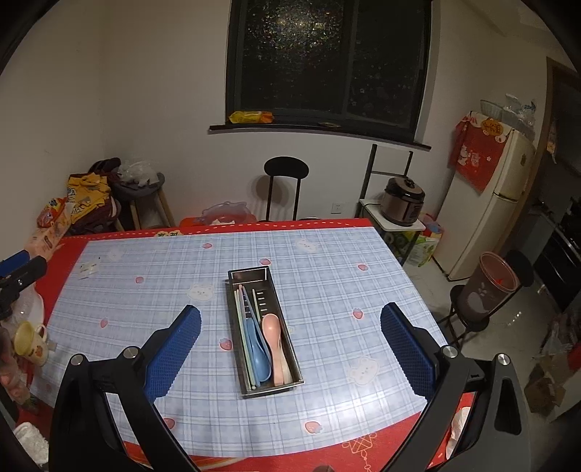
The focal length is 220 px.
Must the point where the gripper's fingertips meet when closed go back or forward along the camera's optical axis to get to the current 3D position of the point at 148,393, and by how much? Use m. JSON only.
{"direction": "back", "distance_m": 0.076}

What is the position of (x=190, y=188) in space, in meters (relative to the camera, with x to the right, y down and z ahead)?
(-0.644, -0.347, 1.324)

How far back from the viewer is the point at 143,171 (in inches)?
38.26

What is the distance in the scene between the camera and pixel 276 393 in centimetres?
33.7

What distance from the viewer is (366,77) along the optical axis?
3.829ft

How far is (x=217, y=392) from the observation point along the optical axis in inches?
12.74

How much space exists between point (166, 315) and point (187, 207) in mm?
1117

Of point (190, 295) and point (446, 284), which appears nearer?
point (190, 295)

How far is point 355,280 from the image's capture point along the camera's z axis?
56.7 centimetres

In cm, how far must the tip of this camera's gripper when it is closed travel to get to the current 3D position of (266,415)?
31.8

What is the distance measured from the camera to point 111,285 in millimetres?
467

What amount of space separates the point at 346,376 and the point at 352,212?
1501 millimetres

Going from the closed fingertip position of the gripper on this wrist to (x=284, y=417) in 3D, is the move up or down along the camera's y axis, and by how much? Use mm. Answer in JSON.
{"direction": "down", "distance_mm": 270}

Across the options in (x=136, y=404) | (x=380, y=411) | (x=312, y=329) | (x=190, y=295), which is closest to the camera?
(x=136, y=404)

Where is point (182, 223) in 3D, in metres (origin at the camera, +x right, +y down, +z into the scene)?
(-0.740, -0.124, 1.423)

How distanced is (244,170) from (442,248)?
1.773 m

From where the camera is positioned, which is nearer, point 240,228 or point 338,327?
point 338,327

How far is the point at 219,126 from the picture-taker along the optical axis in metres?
1.122

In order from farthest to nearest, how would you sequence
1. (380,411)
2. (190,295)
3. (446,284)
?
(446,284) → (190,295) → (380,411)

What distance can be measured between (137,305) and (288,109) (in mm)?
1331

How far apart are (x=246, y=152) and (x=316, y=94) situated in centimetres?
60.1

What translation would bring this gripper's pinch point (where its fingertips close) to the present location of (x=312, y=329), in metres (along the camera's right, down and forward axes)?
(0.050, 0.151, 0.322)

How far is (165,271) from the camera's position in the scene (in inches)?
21.21

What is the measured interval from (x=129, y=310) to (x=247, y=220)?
3.320 feet

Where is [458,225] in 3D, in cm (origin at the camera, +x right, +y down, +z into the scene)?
(140.7, -13.6, 146.4)

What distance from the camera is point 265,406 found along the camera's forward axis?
12.40 inches

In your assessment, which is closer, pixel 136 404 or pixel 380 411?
pixel 136 404
